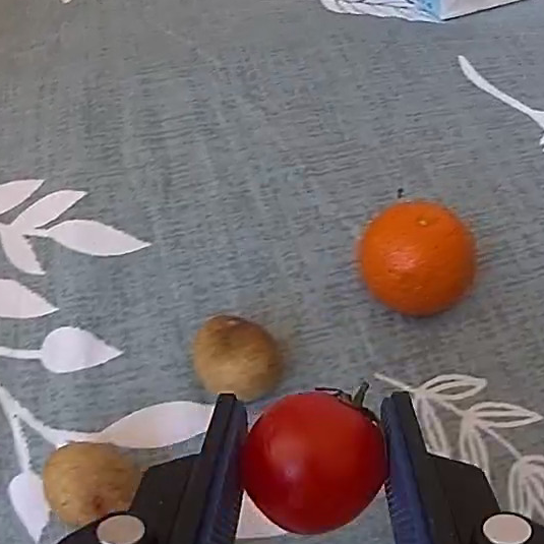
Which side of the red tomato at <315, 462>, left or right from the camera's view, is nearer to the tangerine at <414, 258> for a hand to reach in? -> right
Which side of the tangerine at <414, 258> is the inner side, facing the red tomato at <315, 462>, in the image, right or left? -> left
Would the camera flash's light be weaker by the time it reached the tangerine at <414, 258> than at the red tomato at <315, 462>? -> yes
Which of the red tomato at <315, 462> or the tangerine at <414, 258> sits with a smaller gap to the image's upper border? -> the tangerine
